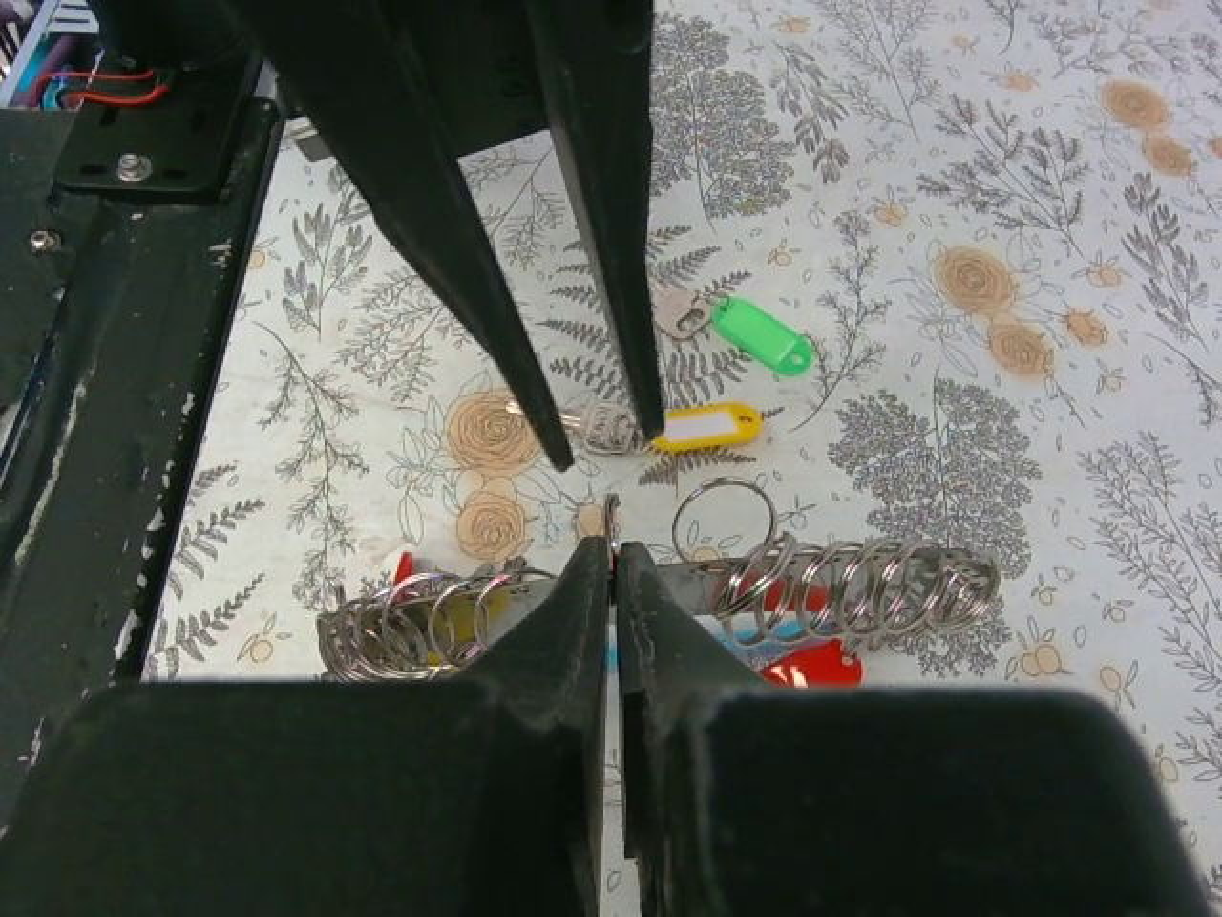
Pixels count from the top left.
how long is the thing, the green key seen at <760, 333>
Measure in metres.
close to 0.048 m
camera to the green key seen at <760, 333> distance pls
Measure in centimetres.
It's 32.5 cm away.
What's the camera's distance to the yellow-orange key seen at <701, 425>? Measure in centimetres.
It's roughly 30.0 cm from the lens.
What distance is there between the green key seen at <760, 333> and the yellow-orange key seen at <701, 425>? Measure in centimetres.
It's about 5.6 cm.
